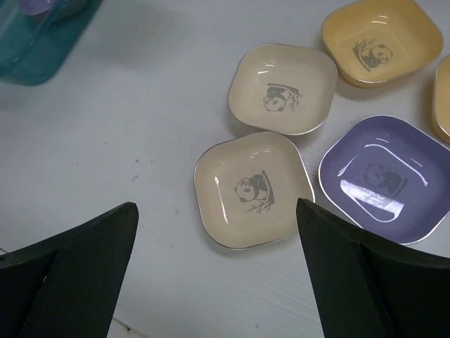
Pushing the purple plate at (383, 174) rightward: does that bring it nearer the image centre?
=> no
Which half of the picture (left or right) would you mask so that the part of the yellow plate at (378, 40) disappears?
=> right
